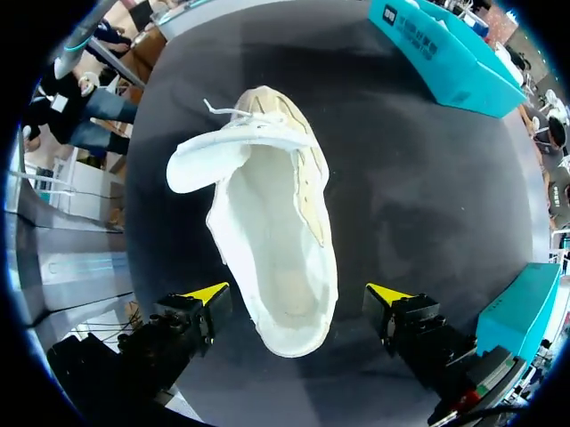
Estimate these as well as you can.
Q: Please report the distance between the lens and the spot at (386, 165). I need it in cm.
A: 23.0
Q: How far from the spot at (386, 165) is the spot at (419, 181), in cm?
A: 5.6
Q: Tell me the distance from the camera to the spot at (354, 155). I need it in cm.
A: 23.3
Q: How much distance lies between the spot at (149, 240) and the spot at (370, 276), point to point, in cm?
A: 34.7
Q: Guess how far the spot at (370, 276) is from the lens. I need it in cm.
A: 22.0
